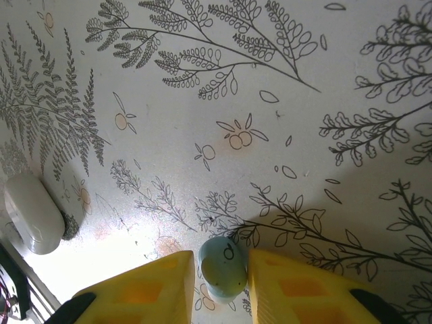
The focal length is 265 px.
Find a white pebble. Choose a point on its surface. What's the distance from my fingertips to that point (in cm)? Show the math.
Where the fingertips would meet: pixel (221, 262), depth ≈ 9.3 cm
White pebble: pixel (30, 213), depth ≈ 17.9 cm
Ahead = object depth - fingertip depth = 17.9 - 9.3 = 8.6 cm
Right of the fingertips ≈ -13.0 cm
Down from the fingertips ≈ -0.1 cm
Distance = sqrt(ahead^2 + right^2 + down^2) = sqrt(8.6^2 + (-13.0)^2 + (-0.1)^2) = 15.6 cm
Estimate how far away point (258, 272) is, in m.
0.073
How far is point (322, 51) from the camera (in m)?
0.068
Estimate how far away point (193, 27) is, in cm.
8.9
